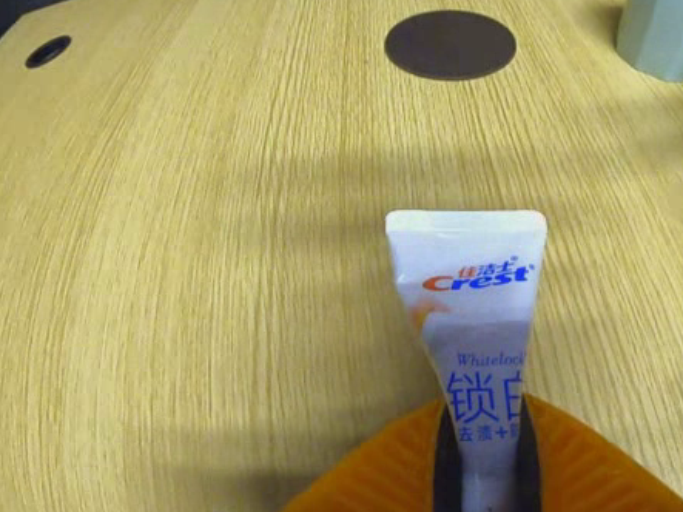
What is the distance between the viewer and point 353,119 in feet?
0.924

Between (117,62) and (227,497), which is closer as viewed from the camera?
(227,497)

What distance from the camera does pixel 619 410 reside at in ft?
0.581

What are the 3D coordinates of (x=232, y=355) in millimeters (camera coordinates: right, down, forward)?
(-51, 51, 218)

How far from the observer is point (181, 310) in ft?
0.756

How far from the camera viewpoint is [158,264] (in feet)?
0.800

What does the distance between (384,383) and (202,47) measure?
30.2cm

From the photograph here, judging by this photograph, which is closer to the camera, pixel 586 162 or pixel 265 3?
pixel 586 162

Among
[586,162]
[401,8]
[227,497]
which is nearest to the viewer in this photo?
[227,497]

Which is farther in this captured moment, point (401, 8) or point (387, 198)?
point (401, 8)

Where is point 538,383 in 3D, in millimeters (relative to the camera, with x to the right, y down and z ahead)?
(79, 63, 189)

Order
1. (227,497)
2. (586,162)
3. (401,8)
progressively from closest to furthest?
(227,497), (586,162), (401,8)

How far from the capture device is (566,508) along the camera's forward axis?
0.087 metres

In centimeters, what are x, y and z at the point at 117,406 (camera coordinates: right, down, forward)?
(-11.1, 8.2, 21.0)

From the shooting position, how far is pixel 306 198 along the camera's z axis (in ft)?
0.837

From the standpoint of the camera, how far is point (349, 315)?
0.724 ft

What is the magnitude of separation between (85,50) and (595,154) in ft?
1.427

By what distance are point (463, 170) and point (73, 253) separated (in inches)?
9.01

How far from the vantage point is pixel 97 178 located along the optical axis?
0.282 m

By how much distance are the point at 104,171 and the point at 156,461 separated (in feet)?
0.627

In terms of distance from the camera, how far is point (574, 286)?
0.208 m

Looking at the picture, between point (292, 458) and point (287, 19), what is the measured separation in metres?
0.340

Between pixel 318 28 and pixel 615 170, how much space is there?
0.805 feet
